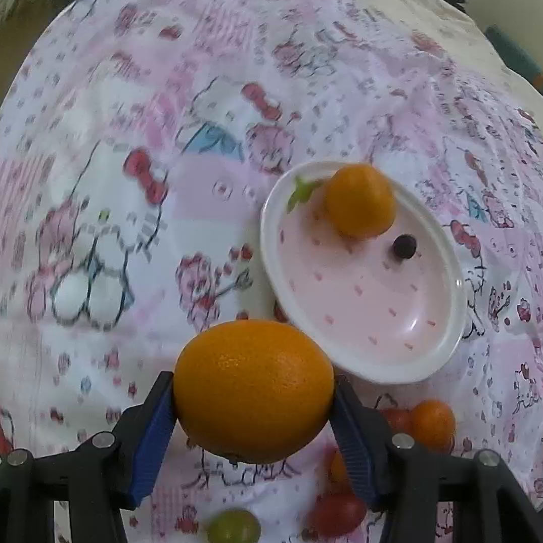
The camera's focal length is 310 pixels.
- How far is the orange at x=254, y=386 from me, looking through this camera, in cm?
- About 9.4 centimetres
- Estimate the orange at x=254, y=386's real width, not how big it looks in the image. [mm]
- About 56 millimetres
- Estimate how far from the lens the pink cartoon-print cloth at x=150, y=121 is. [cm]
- About 21.6 centimetres
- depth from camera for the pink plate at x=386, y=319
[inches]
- About 9.4 inches
